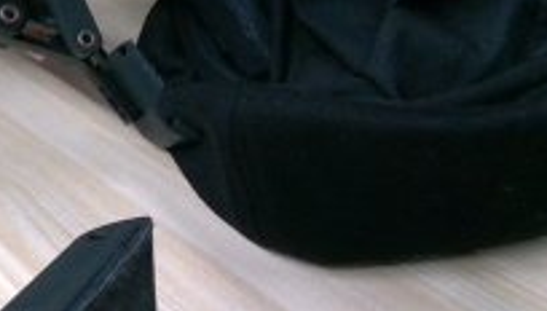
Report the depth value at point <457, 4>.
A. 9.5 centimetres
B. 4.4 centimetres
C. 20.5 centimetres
C. 20.5 centimetres
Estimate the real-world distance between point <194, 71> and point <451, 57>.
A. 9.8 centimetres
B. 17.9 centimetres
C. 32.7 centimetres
A. 9.8 centimetres
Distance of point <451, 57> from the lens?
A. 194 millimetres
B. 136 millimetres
A. 194 millimetres
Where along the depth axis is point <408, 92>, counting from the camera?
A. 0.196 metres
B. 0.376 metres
A. 0.196 metres
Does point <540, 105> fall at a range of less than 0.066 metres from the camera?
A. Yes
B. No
B. No
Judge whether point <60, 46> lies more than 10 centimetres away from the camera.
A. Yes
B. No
A. Yes
